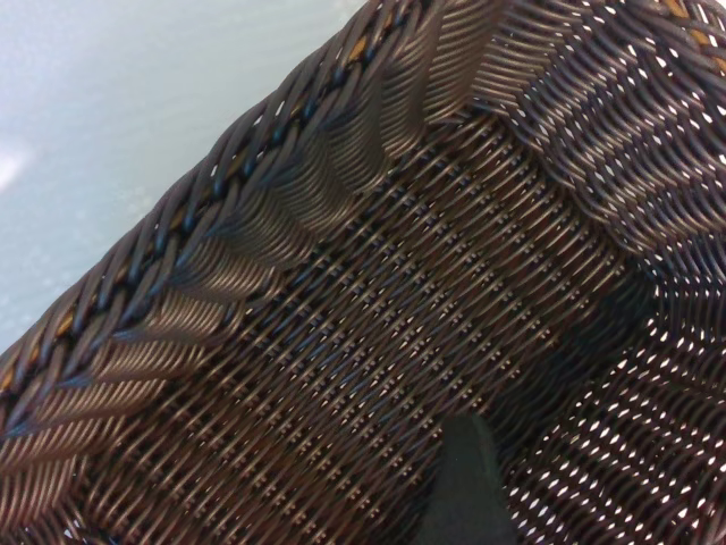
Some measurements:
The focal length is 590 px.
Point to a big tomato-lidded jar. I'd need a view that shows the big tomato-lidded jar, and this one doesn't.
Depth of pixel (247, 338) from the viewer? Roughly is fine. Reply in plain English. The distance between the lens and pixel (247, 338) is 0.27 metres.
